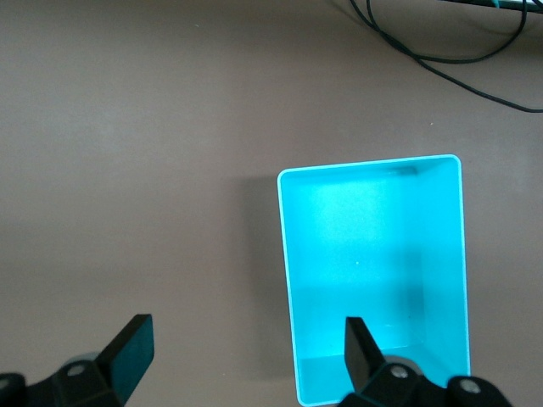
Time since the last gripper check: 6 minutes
Find the real distance, not the image one, between point (302, 75) and point (209, 318). I need it in metres. Roughly is fine. Leave out the unit.
0.41

Has the point seen at (128, 127) got more than 1 meter of space between it and the camera?
nope

distance point (431, 238) and the point seen at (128, 127)
I need it in metres. Roughly is fine. Leave out the unit.
0.49

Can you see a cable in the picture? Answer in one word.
Yes

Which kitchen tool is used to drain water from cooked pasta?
A colander

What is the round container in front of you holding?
Nothing; it's rectangular and looks empty.

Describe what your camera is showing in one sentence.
A bright blue, empty rectangular container sits on a plain greyish-brown surface, with black gripper fingers at the bottom edge and a dark cable at the top right.

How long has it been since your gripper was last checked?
It has been 6 minutes since the last gripper check.

